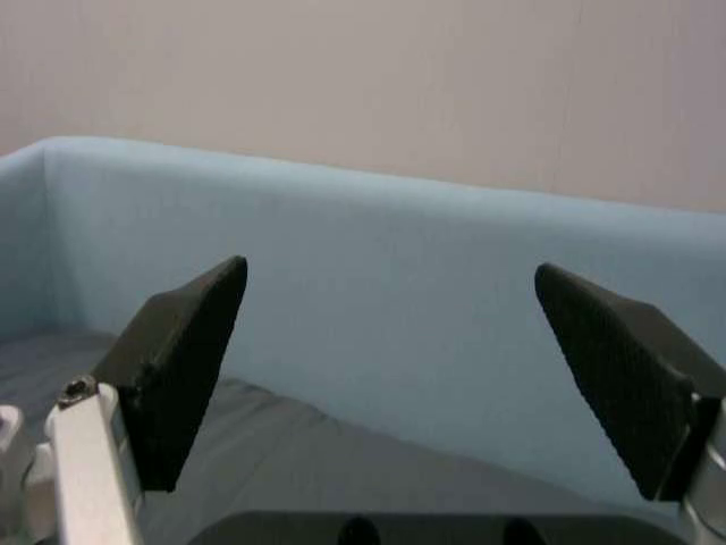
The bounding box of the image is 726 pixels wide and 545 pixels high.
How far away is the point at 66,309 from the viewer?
952 millimetres

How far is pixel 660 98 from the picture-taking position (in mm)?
622

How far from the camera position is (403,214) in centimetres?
66.1

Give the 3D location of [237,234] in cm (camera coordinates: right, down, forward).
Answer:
(-25.3, -6.2, 76.4)

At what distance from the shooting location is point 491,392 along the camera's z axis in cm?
66.8

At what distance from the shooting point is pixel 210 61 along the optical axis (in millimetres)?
829

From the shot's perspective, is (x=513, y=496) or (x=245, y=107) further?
(x=245, y=107)

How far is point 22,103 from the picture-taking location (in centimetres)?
101.0

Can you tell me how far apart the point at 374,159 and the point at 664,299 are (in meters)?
0.532

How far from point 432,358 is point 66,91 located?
1061 millimetres

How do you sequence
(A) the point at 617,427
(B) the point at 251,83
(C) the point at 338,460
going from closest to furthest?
(A) the point at 617,427
(C) the point at 338,460
(B) the point at 251,83

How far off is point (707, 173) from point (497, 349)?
1.381 ft

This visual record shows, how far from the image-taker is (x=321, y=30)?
0.747 metres

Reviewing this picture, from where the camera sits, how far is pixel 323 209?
701mm

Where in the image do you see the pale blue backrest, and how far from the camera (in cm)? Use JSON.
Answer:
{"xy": [376, 376], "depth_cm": 72.9}

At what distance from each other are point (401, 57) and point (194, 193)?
474mm

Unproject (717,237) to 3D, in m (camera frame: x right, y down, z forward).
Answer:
(0.539, -0.041, 0.549)

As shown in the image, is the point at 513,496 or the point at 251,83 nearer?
the point at 513,496
